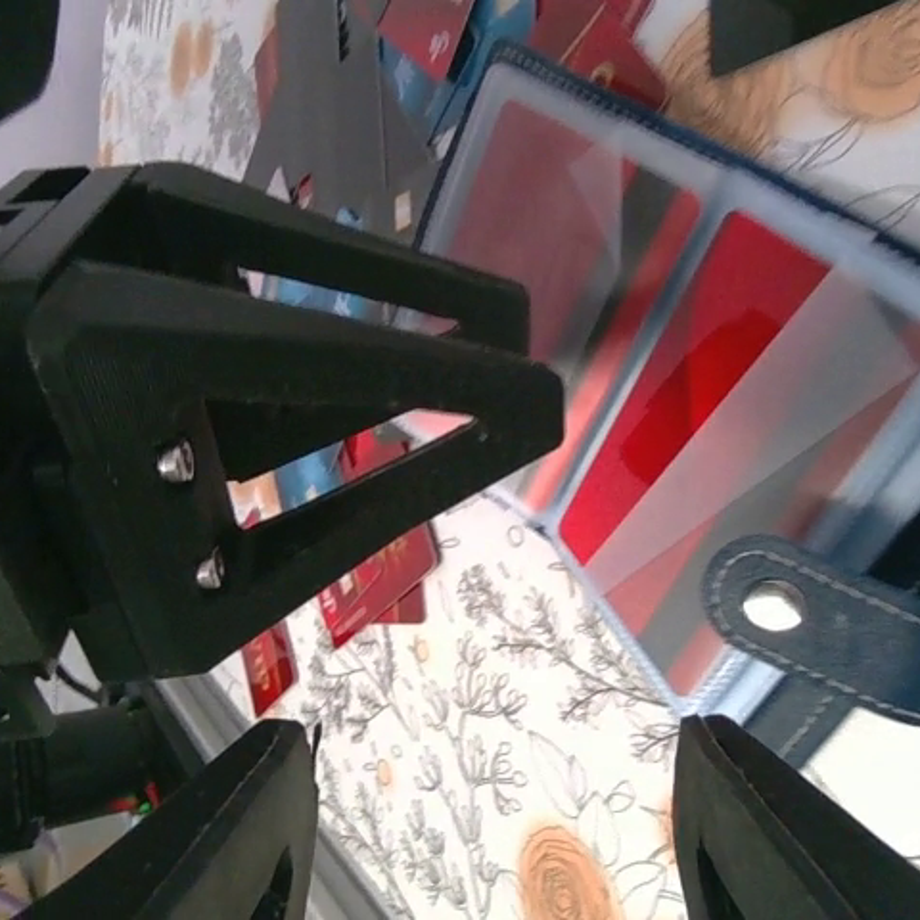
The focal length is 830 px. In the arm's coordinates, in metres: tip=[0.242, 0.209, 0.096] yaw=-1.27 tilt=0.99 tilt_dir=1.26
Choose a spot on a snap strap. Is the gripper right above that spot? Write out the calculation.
Snap strap: pixel (823, 625)
Where the gripper would land: (822, 682)
Gap right in the picture ≈ 0.001 m
Gap up in the picture ≈ 0.010 m
Picture right, in the arm's axes = (cos(yaw), sin(yaw)) = (cos(-1.27), sin(-1.27)) = (0.296, -0.955)
Picture up, in the arm's axes = (-sin(yaw), cos(yaw)) = (0.955, 0.296)
Move = gap right * picture right + gap up * picture up = 0.001 * (0.296, -0.955) + 0.010 * (0.955, 0.296) = (0.010, 0.002) m
Goal = tip + move = (0.242, 0.209) + (0.010, 0.002) = (0.252, 0.211) m
Distance to move = sqrt(0.010^2 + 0.002^2) = 0.010 m
Lined up (within 0.02 m)? 0.010 < 0.02, so yes
